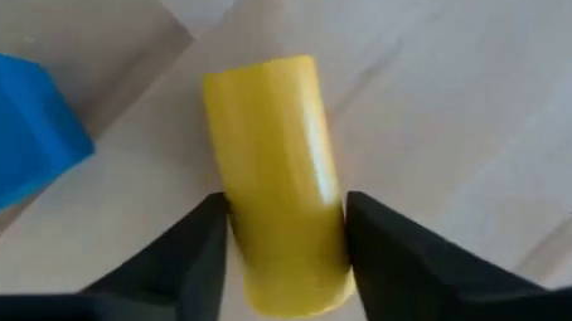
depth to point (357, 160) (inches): 5.0
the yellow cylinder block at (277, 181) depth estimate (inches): 3.8
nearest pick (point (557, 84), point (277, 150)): point (277, 150)
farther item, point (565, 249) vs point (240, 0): point (565, 249)
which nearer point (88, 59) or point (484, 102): point (88, 59)
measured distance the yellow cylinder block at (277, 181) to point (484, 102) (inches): 3.0
